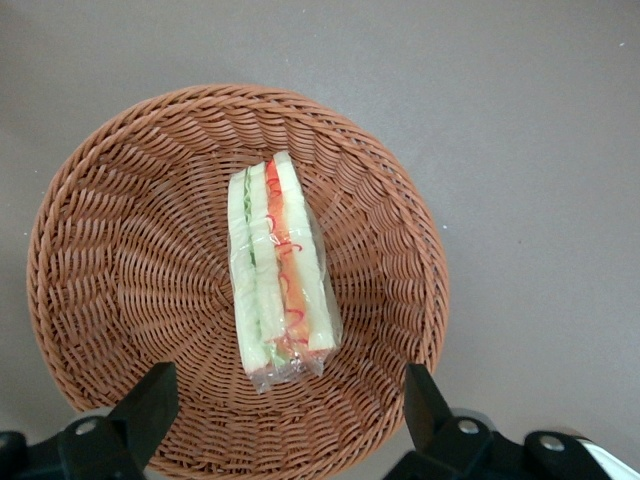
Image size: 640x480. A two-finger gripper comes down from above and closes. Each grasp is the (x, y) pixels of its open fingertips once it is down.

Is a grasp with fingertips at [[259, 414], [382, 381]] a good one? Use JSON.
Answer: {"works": false, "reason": "misses"}

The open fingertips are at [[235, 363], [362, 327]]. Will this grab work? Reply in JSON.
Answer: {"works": true}

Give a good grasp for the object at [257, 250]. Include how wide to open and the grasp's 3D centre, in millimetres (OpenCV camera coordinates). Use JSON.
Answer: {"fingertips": [[207, 327], [362, 285]], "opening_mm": 89, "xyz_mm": [-22, 33, 210]}

